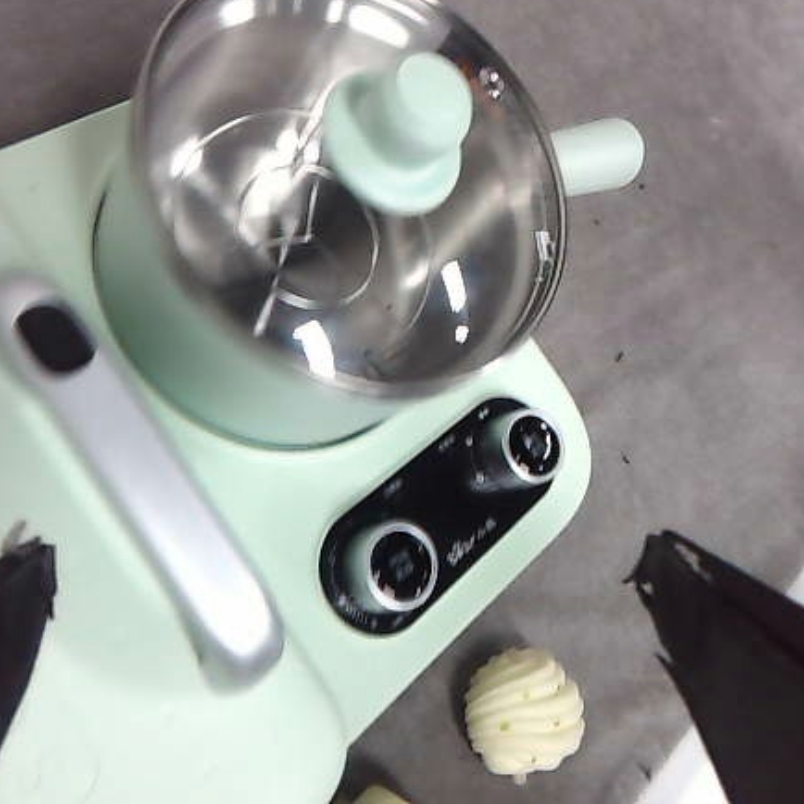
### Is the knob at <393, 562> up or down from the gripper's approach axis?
Down.

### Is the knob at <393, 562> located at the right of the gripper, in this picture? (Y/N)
Y.

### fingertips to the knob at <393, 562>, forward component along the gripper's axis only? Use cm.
Roughly 16.7 centimeters.

